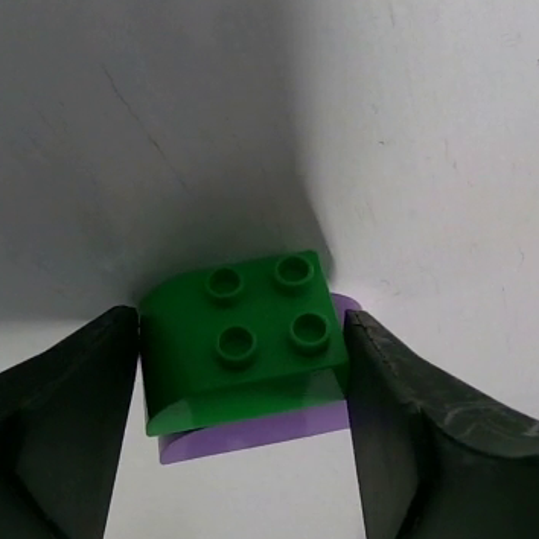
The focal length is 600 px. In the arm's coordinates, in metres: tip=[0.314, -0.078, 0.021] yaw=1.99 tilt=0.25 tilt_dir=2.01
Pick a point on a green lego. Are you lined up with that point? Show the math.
Green lego: pixel (241, 340)
Spot straight below the gripper: (238, 321)
Gap right in the image ~ -0.002 m
Gap up in the image ~ 0.013 m (measured parallel to the ground, though from here the point appears below the landing spot)
Image right, in the arm's axes = (cos(yaw), sin(yaw)) = (cos(1.99), sin(1.99)) = (-0.407, 0.913)
Image up, in the arm's axes = (-sin(yaw), cos(yaw)) = (-0.913, -0.407)
Move = gap right * image right + gap up * image up = -0.002 * (-0.407, 0.913) + 0.013 * (-0.913, -0.407) = (-0.011, -0.007) m
New position = tip + move = (0.314, -0.078) + (-0.011, -0.007) = (0.303, -0.085) m
Length of the move = sqrt((-0.011)**2 + (-0.007)**2) = 0.013 m
Lined up (within 0.02 m)? 0.013 < 0.02, so yes
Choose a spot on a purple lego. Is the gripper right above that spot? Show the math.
Purple lego: pixel (241, 436)
Spot straight below the gripper: (238, 321)
Gap right in the image ~ -0.005 m
Gap up in the image ~ -0.018 m
Image right, in the arm's axes = (cos(yaw), sin(yaw)) = (cos(1.99), sin(1.99)) = (-0.407, 0.913)
Image up, in the arm's axes = (-sin(yaw), cos(yaw)) = (-0.913, -0.407)
Move = gap right * image right + gap up * image up = -0.005 * (-0.407, 0.913) + (-0.018) * (-0.913, -0.407) = (0.018, 0.003) m
New position = tip + move = (0.314, -0.078) + (0.018, 0.003) = (0.332, -0.075) m
Length of the move = sqrt(0.018**2 + 0.003**2) = 0.018 m
Lined up (within 0.02 m)? 0.018 < 0.02, so yes
